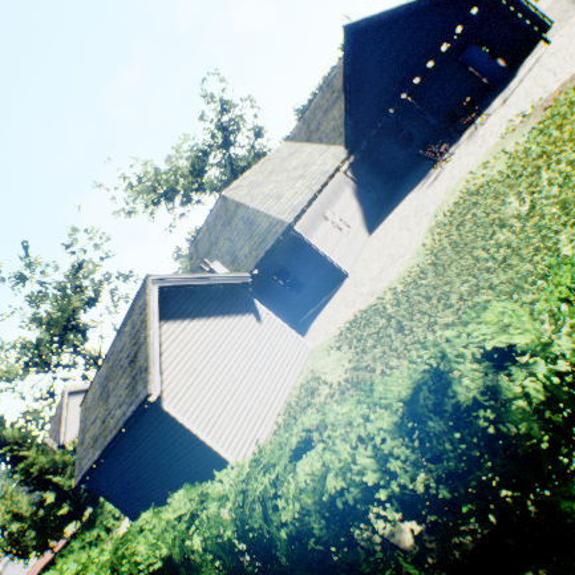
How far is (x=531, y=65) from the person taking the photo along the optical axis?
17.4 m

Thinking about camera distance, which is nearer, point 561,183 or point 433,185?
point 561,183

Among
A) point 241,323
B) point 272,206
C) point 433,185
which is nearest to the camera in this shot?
point 241,323

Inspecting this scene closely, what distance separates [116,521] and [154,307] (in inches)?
799

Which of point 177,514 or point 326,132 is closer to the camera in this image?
point 177,514

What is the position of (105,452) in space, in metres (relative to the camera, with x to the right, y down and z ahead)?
(-6.39, 5.72, 14.49)

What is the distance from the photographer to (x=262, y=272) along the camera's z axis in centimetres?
2076

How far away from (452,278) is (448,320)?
1.45 m

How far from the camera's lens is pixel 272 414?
12.9m

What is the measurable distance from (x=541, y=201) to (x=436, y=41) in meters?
16.9

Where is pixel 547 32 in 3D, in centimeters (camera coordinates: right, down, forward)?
(1138, -1129, 1945)

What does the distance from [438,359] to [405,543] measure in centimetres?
288

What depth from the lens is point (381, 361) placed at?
924 cm

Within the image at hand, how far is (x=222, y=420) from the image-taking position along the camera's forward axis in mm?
11945

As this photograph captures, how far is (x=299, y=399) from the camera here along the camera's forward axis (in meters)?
12.2

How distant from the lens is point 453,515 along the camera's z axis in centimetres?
315

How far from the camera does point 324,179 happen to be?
21867mm

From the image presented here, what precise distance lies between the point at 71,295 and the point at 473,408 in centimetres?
3192

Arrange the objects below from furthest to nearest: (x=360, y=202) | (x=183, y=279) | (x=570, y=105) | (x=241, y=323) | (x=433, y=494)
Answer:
(x=360, y=202)
(x=241, y=323)
(x=183, y=279)
(x=570, y=105)
(x=433, y=494)

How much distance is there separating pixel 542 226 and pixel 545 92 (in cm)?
825

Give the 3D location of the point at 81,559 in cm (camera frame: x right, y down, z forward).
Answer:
(-746, 979, 1500)

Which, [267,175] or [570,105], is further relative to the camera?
[267,175]

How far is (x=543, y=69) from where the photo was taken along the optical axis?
15.4m
